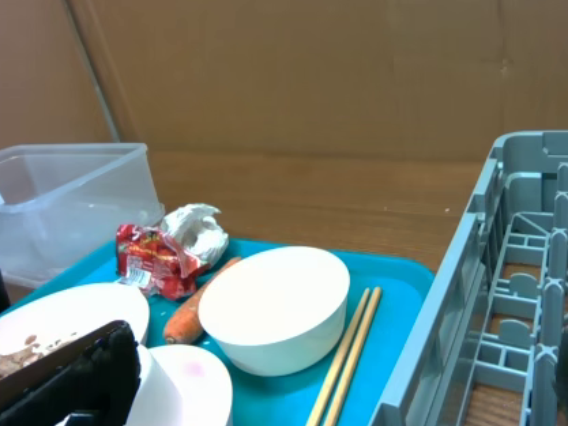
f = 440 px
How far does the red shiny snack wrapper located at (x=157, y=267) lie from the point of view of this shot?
approximately 0.455 meters
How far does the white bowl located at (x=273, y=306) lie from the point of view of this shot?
approximately 0.345 meters
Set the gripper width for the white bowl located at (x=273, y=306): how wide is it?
approximately 0.109 meters
